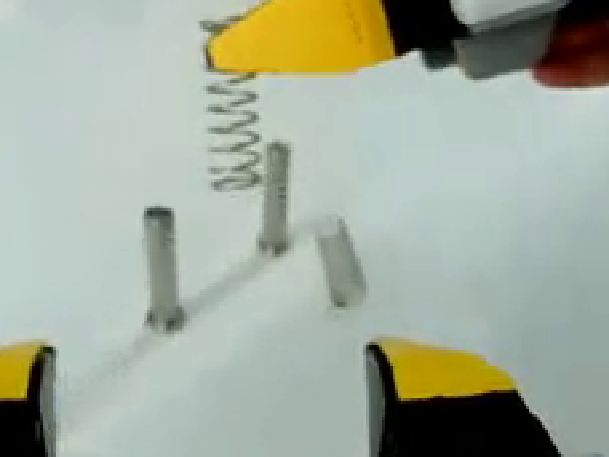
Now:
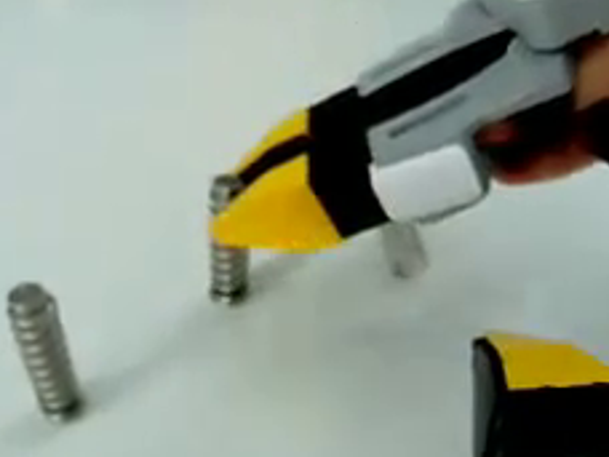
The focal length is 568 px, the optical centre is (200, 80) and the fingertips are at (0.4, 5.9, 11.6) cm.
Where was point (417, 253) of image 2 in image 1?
[355, 281]
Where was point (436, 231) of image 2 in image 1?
[374, 257]
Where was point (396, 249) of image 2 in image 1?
[335, 277]
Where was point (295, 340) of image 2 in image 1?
[234, 370]
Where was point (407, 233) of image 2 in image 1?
[346, 259]
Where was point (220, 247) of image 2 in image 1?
[155, 276]
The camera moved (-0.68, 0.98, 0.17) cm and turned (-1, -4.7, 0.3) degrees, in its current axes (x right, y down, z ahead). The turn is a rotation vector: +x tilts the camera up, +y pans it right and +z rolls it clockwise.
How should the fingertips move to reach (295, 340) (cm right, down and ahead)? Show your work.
Same point in image 1: (234, 370)
Lens distortion: too large to triangulate
Estimated depth ≈ 20.2 cm
Right of the camera ≈ 3.7 cm
Down from the camera ≈ 10.1 cm
Offset = (right, down, depth) − fingertips = (3.7, 10.1, 20.2) − (0.4, 5.9, 11.6) = (3.3, 4.2, 8.6) cm
If I closed now, would that point be between the fingertips? no
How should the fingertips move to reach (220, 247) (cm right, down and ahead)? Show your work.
Same point in image 1: (155, 276)
Lens distortion: too large to triangulate
Estimated depth ≈ 21.4 cm
Right of the camera ≈ 0.8 cm
Down from the camera ≈ 6.5 cm
Offset = (right, down, depth) − fingertips = (0.8, 6.5, 21.4) − (0.4, 5.9, 11.6) = (0.4, 0.6, 9.8) cm
If I closed now, would that point be between the fingertips? no
